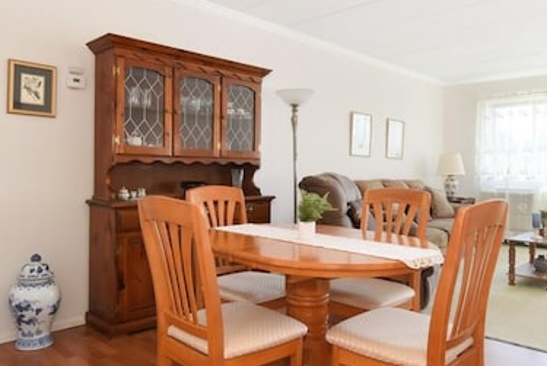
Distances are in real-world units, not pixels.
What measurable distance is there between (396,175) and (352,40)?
219cm

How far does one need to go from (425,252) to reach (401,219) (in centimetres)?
73

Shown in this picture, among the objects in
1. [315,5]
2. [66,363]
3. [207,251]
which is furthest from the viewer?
[315,5]

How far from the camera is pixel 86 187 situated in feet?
10.3

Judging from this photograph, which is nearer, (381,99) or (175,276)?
(175,276)

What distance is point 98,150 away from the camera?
10.1ft

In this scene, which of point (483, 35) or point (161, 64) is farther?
point (483, 35)

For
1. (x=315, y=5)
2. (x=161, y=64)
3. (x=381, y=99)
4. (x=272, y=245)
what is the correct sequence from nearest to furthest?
(x=272, y=245)
(x=161, y=64)
(x=315, y=5)
(x=381, y=99)

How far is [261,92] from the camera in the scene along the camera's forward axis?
13.6 ft

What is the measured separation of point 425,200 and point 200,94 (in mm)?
1820

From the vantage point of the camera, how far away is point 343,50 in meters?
5.19

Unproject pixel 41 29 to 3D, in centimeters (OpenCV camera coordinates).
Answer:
(-150, -100, 289)

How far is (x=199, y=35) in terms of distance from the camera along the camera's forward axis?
12.4ft

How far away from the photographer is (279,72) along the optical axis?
4.47 meters

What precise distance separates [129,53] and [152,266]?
1.73m

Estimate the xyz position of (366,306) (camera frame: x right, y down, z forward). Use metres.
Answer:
(0.44, 0.58, 2.14)

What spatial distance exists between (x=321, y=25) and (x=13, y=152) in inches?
116

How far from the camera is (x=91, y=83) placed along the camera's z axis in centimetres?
312

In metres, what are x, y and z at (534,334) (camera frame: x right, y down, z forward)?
(1.74, 1.01, 3.01)

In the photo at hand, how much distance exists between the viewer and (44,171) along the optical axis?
2.94 m

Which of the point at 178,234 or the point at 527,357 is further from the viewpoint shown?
the point at 527,357

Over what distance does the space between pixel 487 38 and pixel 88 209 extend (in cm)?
424

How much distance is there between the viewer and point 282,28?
4.45 meters
